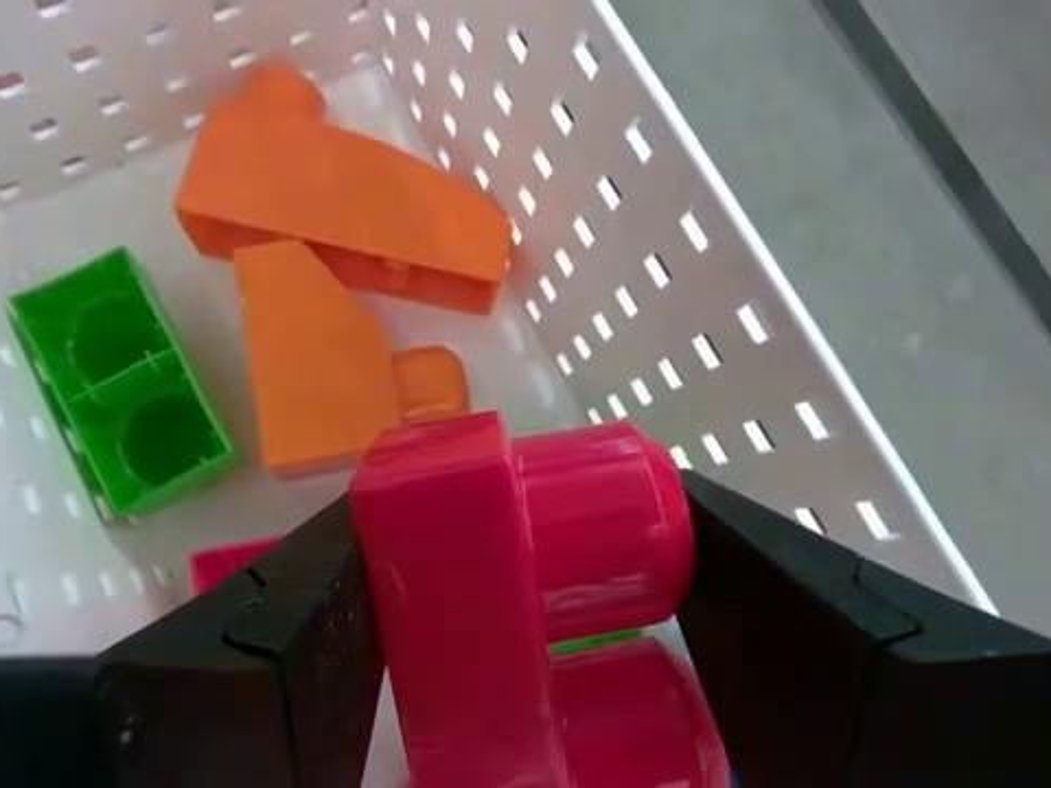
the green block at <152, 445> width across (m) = 0.035
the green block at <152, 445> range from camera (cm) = 19.0
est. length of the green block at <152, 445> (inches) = 2.6
